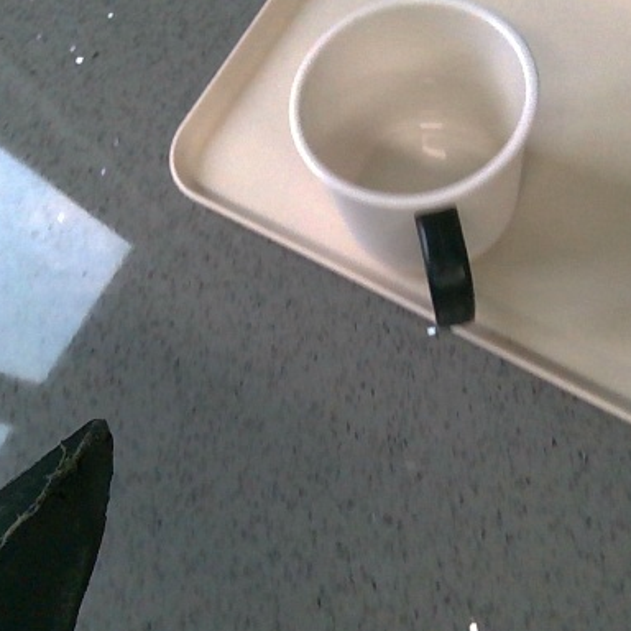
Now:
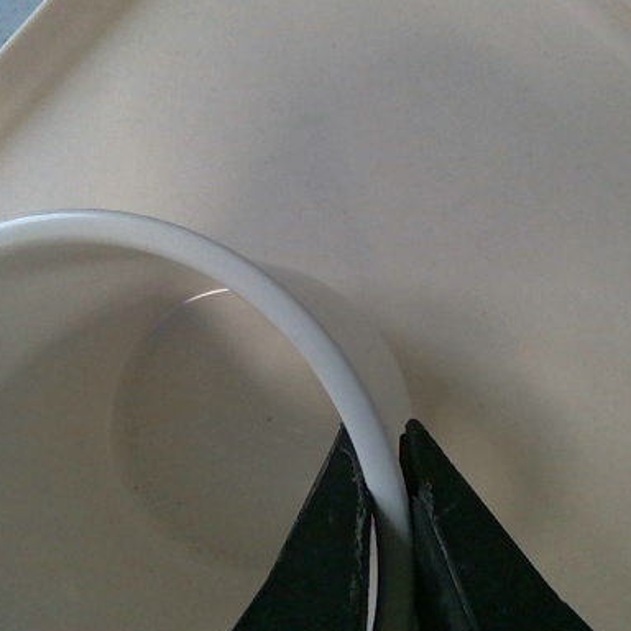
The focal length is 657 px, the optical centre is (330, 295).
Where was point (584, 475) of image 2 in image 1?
[605, 147]
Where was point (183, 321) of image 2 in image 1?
[369, 137]
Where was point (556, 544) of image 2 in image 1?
[605, 183]
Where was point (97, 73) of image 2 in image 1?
[281, 61]
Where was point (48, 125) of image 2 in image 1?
[261, 91]
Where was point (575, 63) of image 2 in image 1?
out of view
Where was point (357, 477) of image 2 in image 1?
on the gripper
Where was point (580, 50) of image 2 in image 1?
out of view
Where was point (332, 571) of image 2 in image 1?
on the gripper
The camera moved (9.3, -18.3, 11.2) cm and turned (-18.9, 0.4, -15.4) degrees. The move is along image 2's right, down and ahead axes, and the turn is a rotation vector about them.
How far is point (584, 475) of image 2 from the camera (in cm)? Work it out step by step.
Match in image 1: (605, 147)
Lens distortion: small
Corrected for the turn = (605, 147) rotated by (18.9, -0.4, 15.4) degrees = (696, -11)
Disparity in y = -11 − 475 = -486 px
Pixels from centre = -11 − 295 = -306 px
Depth = (focal length × move down − pixels from centre × move ahead) ÷ disparity = (657 × (-18.3) − (-306) × 11.2) ÷ (-486) = (-12023.1 − (-3427.2)) ÷ (-486) = -8595.9 ÷ (-486) = 17.7 cm
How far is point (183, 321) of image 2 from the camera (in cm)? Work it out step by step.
Match in image 1: (369, 137)
Lens distortion: small
Corrected for the turn = (369, 137) rotated by (18.9, -0.4, 15.4) degrees = (448, -100)
Disparity in y = -100 − 321 = -421 px
Pixels from centre = -100 − 295 = -395 px
Depth = (focal length × move down − pixels from centre × move ahead) ÷ disparity = (657 × (-18.3) − (-395) × 11.2) ÷ (-421) = (-12023.1 − (-4424)) ÷ (-421) = -7599.1 ÷ (-421) = 18.1 cm
